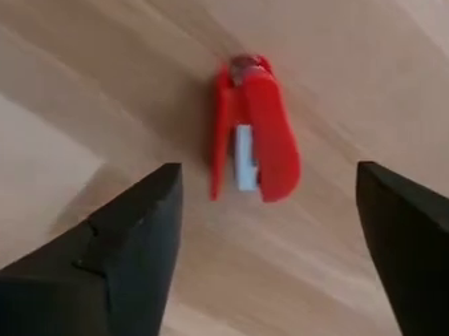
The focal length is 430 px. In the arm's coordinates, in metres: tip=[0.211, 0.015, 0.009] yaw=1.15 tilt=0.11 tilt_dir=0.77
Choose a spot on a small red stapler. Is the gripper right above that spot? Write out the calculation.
Small red stapler: at (254, 137)
Where the gripper would land: (265, 147)
Offset right in the image ≈ -0.003 m
Offset up in the image ≈ 0.003 m
Image right, in the arm's axes = (cos(yaw), sin(yaw)) = (cos(1.15), sin(1.15)) = (0.408, 0.913)
Image up, in the arm's axes = (-sin(yaw), cos(yaw)) = (-0.913, 0.408)
Move = offset right · image right + offset up · image up = -0.003 · (0.408, 0.913) + 0.003 · (-0.913, 0.408) = (-0.004, -0.002) m
New position = tip + move = (0.211, 0.015) + (-0.004, -0.002) = (0.207, 0.013) m
Length of the move = √((-0.004)² + (-0.002)²) = 0.004 m
Lined up (within 0.02 m)? 0.004 < 0.02, so yes
